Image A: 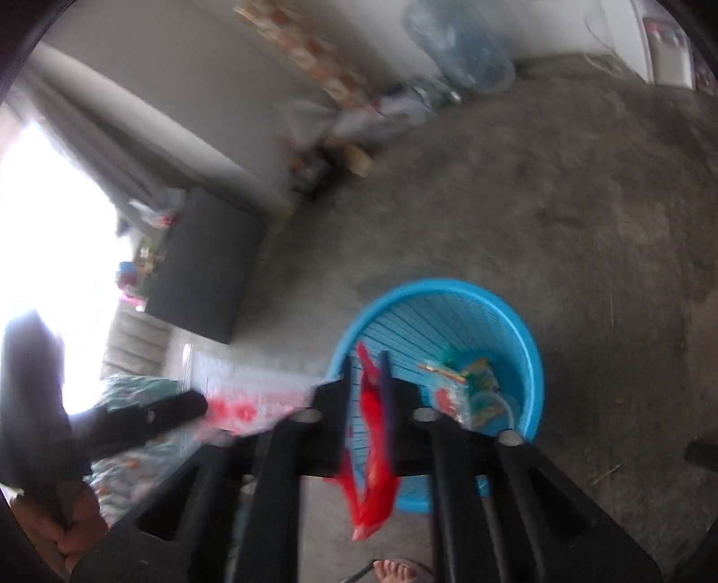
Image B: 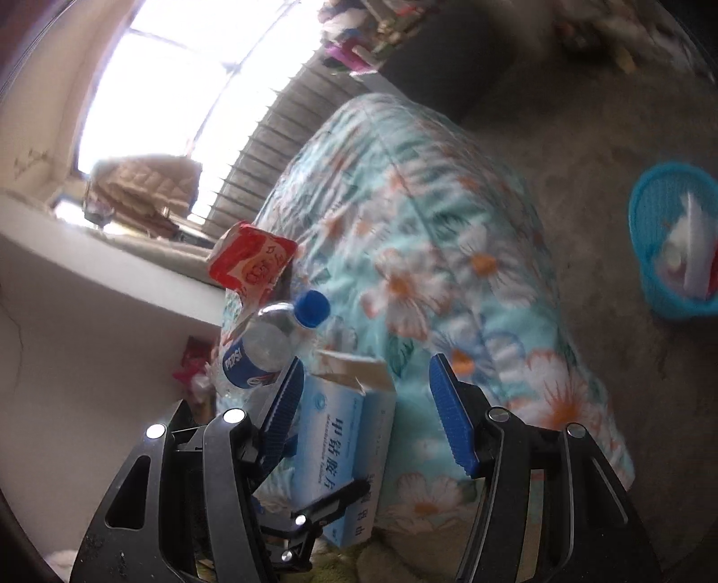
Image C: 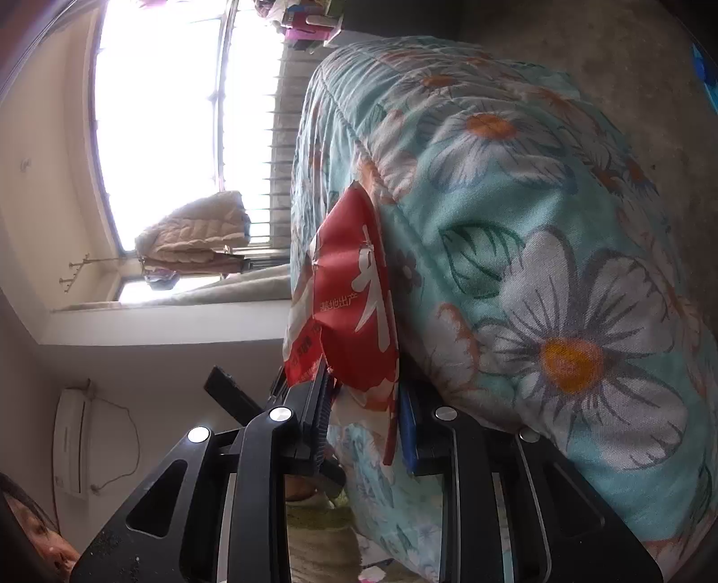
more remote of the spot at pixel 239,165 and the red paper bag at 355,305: the spot at pixel 239,165
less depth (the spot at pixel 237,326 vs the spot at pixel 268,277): the spot at pixel 237,326
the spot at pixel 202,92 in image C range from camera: 1529mm
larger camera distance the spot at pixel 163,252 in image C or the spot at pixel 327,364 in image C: the spot at pixel 163,252 in image C
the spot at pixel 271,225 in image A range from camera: 1258mm
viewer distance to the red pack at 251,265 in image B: 379mm
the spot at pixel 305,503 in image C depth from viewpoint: 324mm
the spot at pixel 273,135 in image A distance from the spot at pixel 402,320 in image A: 1095mm
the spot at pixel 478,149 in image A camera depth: 637mm
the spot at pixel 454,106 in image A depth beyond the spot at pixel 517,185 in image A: 242mm
